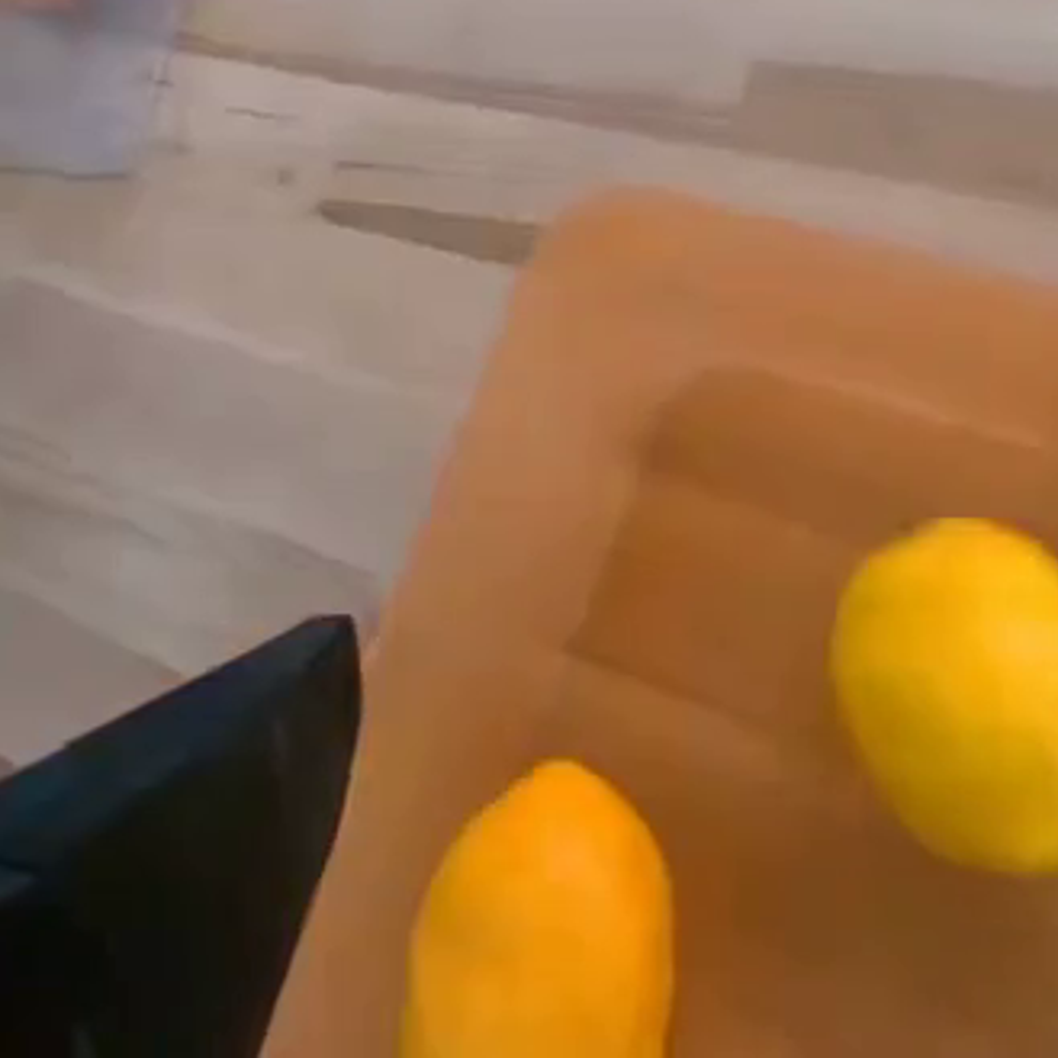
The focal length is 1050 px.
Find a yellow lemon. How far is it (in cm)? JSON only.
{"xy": [963, 635], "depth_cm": 18.5}
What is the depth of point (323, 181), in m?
0.31
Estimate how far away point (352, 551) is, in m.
0.28
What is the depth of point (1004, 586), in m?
0.19
